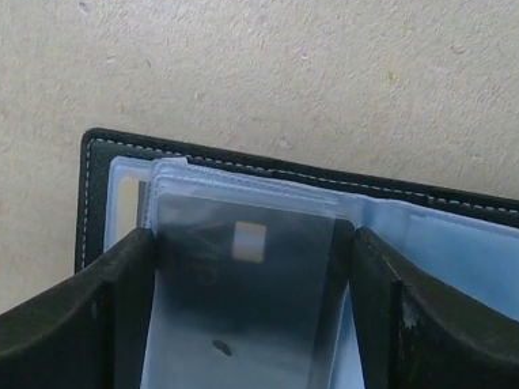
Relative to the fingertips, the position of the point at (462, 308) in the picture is lower.
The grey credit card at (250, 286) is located 13 millimeters from the end effector's fingertips.
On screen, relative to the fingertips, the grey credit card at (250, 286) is lower.
